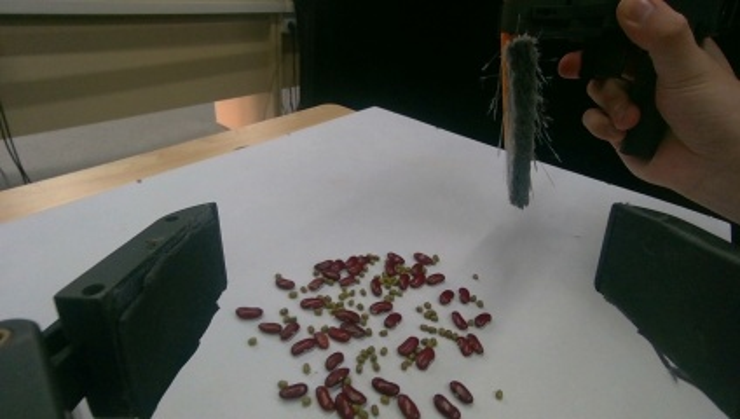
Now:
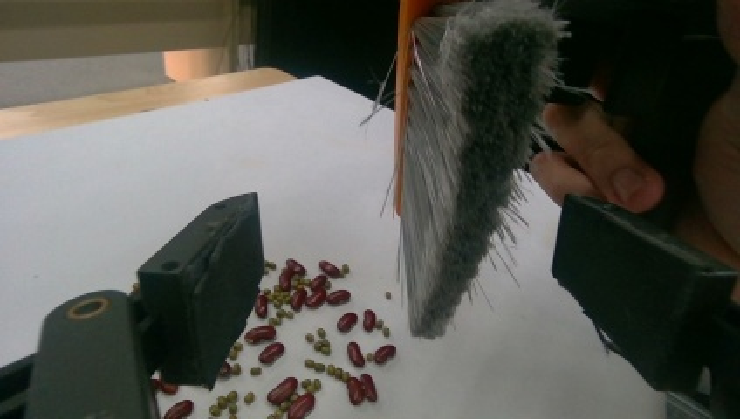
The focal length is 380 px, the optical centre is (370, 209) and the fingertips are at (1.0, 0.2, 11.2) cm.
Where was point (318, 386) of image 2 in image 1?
[435, 343]
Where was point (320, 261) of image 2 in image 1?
[414, 252]
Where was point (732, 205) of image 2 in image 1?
out of view
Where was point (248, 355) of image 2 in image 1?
[374, 322]
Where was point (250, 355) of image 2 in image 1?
[376, 322]
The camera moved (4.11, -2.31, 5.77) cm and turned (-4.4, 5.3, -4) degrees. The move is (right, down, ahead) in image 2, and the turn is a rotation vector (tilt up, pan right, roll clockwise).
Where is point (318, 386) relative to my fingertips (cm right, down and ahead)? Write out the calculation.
Same point in image 1: (435, 343)
Lens distortion: small
Without the rotation = (435, 343) rotated by (4.4, -5.3, 4) degrees = (390, 313)
Shift in y = 313 - 386 = -73 px
Pixels from centre = 313 - 209 = 104 px
Depth = (focal length * move down - pixels from centre * move ahead) / shift = (380 * (-2.31) - 104 * 5.77) / (-73) = (-877.8 - 600.08) / (-73) = -1477.88 / (-73) = 20.2 cm
Right of the camera = (x - centre x) * depth / focal length = (318 - 370) * 20.2 / 380 = -2.8 cm
Down from the camera = (y - centre y) * depth / focal length = (386 - 209) * 20.2 / 380 = 9.4 cm
From the fingertips = (right, down, depth) - fingertips = (-2.8, 9.4, 20.2) - (1.0, 0.2, 11.2) = (-3.8, 9.2, 9.0) cm
Between the fingers? no
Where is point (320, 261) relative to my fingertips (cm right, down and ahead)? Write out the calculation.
Same point in image 1: (414, 252)
Lens distortion: small
Without the rotation = (414, 252) rotated by (4.4, -5.3, 4) degrees = (376, 224)
Shift in x = 376 - 320 = 56 px
Pixels from centre = 376 - 370 = 6 px
Depth = (focal length * move right - pixels from centre * move ahead) / shift = (380 * 4.11 - 6 * 5.77) / 56 = (1561.8 - 34.62) / 56 = 1527.18 / 56 = 27.3 cm
Right of the camera = (x - centre x) * depth / focal length = (320 - 370) * 27.3 / 380 = -3.6 cm
Down from the camera = (y - centre y) * depth / focal length = (261 - 209) * 27.3 / 380 = 3.7 cm
From the fingertips = (right, down, depth) - fingertips = (-3.6, 3.7, 27.3) - (1.0, 0.2, 11.2) = (-4.6, 3.5, 16.1) cm
Between the fingers? no
